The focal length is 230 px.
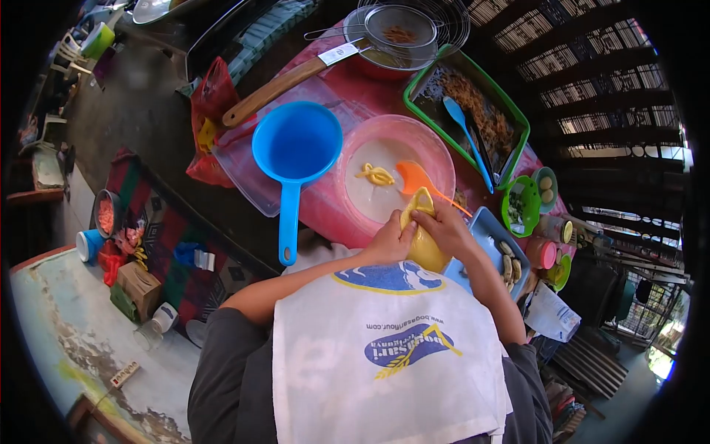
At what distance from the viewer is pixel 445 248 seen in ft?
1.016

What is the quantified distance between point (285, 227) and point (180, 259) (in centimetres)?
125.6

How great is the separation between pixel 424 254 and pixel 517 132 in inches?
20.80

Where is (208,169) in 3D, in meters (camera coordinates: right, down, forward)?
(-0.335, -0.128, 0.438)

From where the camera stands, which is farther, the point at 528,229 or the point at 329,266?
the point at 528,229

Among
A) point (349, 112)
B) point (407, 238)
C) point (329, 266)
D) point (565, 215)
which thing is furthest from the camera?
point (565, 215)

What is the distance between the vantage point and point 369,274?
0.774 ft

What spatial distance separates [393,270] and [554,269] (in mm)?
742

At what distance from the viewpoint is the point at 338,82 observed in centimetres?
44.7

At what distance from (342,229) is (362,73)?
36.9 cm

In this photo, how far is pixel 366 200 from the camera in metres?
0.477

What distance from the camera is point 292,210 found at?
0.319 meters

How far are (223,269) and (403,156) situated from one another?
118.9 cm

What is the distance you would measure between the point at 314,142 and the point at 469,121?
1.305 ft

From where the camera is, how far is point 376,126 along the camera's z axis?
1.338 feet

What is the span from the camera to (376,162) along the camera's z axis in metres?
0.473

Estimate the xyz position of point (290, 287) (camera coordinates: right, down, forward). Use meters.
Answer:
(-0.074, 0.075, 0.258)

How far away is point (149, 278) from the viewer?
3.459ft

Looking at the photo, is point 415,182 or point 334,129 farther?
point 415,182

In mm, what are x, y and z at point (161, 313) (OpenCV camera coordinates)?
(-1300, 602, 1036)

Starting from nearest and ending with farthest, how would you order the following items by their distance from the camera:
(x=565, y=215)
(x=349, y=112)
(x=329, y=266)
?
(x=329, y=266), (x=349, y=112), (x=565, y=215)

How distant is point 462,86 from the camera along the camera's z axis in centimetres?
47.3

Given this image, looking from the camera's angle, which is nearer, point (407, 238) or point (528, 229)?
point (407, 238)
